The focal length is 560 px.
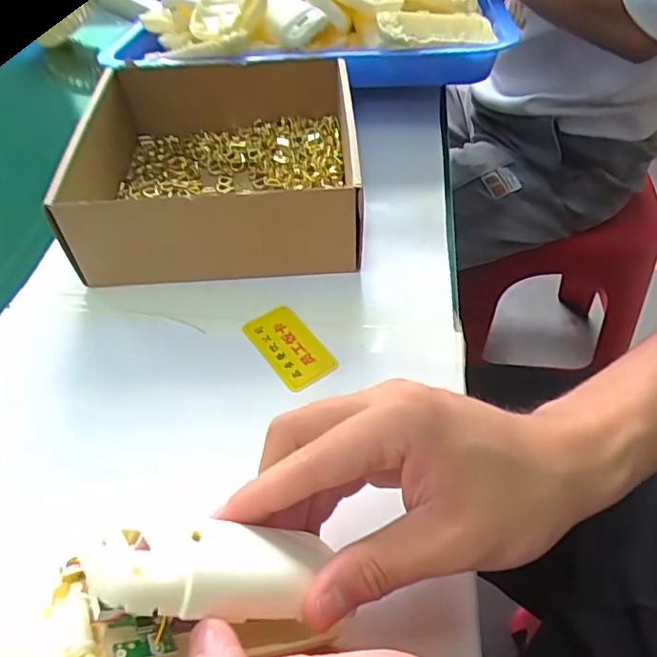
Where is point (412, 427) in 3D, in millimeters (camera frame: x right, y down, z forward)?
(31, 37, 208)

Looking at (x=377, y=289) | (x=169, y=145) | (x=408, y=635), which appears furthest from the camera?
(x=169, y=145)

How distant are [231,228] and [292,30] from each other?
24.5 centimetres

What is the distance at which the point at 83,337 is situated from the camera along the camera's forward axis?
0.375m

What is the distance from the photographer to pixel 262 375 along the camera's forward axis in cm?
34.9

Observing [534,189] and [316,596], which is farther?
[534,189]

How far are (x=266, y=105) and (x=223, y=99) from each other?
0.129 ft

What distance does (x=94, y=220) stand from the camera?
0.361 metres

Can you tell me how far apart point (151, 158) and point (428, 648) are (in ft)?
1.460

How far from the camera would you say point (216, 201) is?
356mm

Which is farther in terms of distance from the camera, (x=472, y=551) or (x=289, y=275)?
(x=289, y=275)

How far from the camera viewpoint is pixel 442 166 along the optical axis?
486 mm

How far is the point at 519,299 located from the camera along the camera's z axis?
1374 mm

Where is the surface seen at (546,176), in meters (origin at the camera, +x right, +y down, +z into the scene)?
(0.291, -0.203, 0.751)

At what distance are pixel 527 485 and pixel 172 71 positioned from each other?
1.477 feet

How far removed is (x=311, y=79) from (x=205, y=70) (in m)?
0.094

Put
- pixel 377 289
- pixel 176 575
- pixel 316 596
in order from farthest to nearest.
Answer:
pixel 377 289 → pixel 316 596 → pixel 176 575

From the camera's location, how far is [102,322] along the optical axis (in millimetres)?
380

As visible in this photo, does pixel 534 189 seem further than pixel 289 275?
Yes

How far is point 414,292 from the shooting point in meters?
0.385

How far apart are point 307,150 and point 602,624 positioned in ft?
1.362

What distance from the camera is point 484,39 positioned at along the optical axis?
48.6cm

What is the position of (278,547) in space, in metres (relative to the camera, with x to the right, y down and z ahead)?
(-0.019, 0.083, 0.213)
